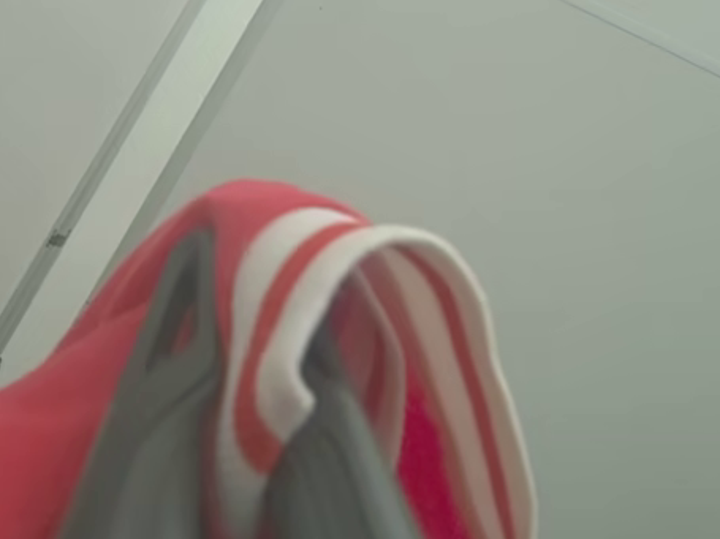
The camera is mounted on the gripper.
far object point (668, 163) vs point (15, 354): point (15, 354)
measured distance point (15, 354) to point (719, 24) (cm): 116.5
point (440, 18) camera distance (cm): 112.5
